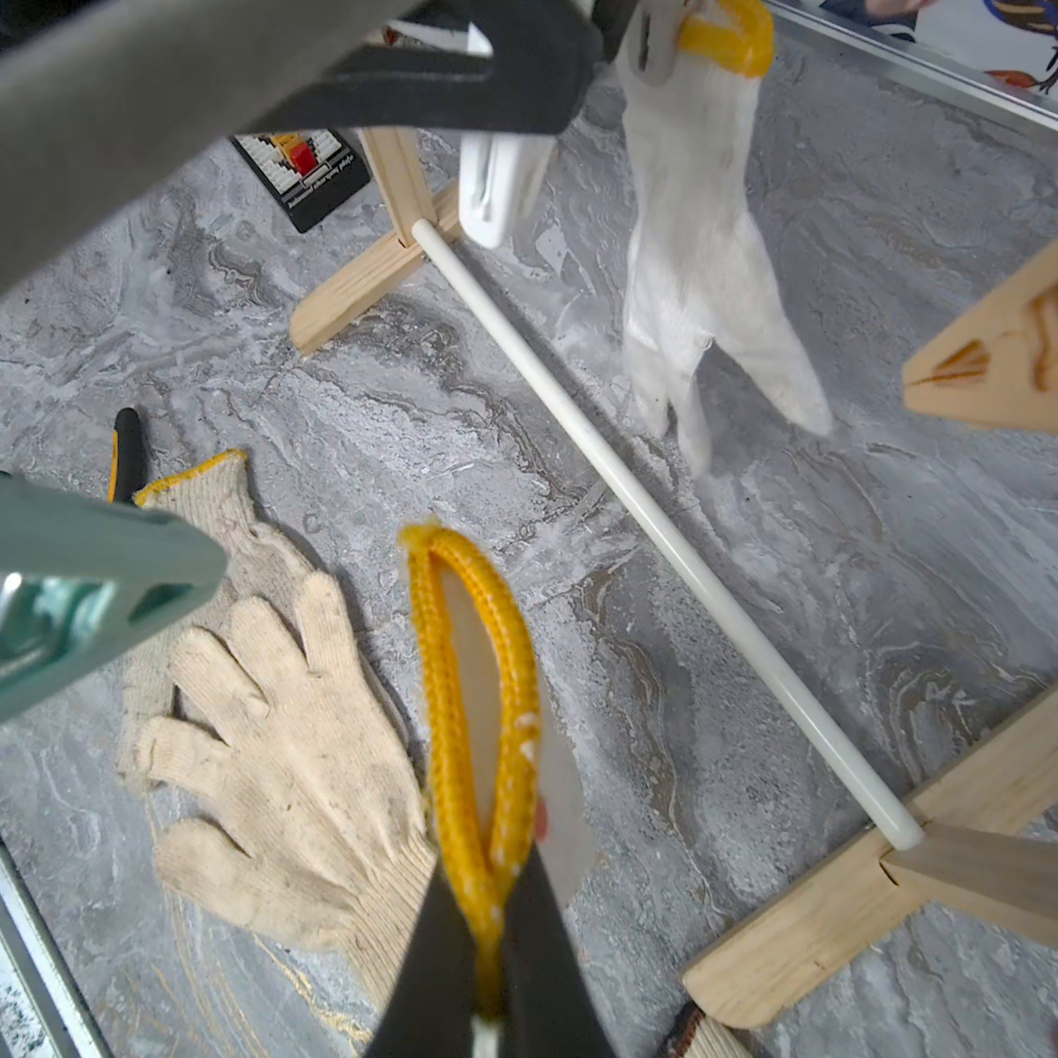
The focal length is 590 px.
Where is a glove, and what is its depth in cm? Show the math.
Position in the image: (310, 861)
Opposite edges: (156, 866), (410, 764)
Apparent size = √((410 − 156)² + (866 − 764)²) = 274 px
True size ≈ 14.5 cm
Depth = focal length × true size ÷ apparent size = 590 × 14.5 ÷ 274 = 31.2 cm
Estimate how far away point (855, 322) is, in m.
0.347
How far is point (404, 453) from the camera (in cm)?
37.6
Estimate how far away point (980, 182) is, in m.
0.361
